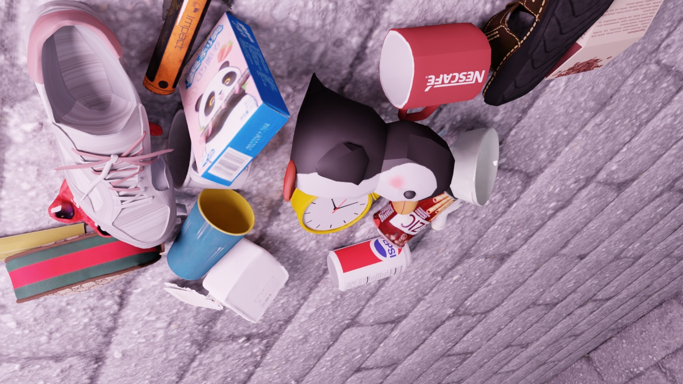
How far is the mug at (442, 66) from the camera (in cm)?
56.9
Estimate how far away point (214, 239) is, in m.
0.60
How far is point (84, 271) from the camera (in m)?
0.55
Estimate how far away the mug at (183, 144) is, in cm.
51.8
